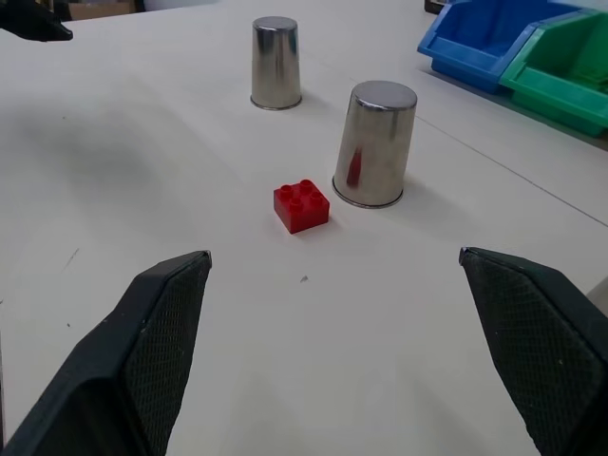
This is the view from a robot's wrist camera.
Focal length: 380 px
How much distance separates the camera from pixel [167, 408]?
70 mm
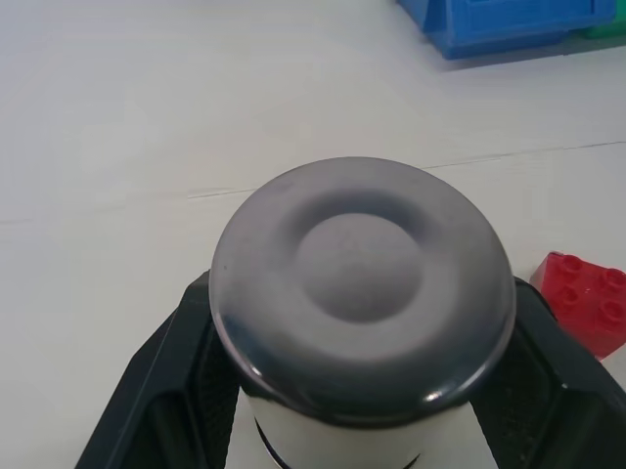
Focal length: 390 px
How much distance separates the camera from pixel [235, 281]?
61 mm
